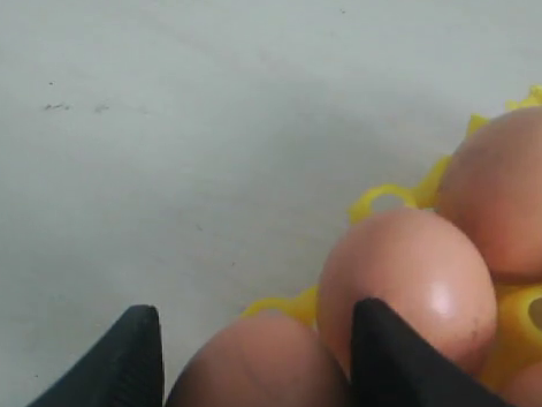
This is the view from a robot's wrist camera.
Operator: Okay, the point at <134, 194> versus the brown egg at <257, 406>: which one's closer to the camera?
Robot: the brown egg at <257, 406>
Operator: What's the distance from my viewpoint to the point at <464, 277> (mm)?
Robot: approx. 122 millimetres
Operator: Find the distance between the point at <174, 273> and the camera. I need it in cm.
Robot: approx. 21.2 centimetres
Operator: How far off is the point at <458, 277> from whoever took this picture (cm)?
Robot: approx. 12.2 centimetres
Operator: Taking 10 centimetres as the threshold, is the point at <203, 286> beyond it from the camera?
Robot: yes
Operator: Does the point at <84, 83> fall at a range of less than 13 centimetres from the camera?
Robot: no
